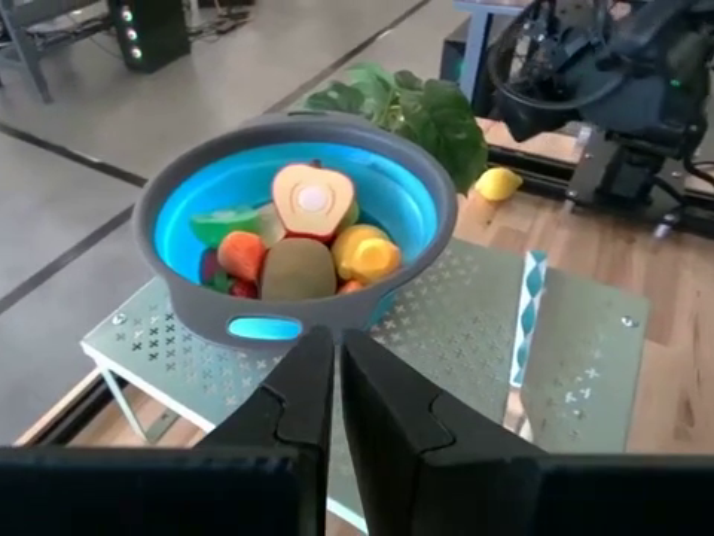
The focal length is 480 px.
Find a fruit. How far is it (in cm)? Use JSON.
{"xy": [241, 252], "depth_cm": 30.5}
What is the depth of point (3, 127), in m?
2.936
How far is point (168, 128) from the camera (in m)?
2.759
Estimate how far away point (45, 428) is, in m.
0.438
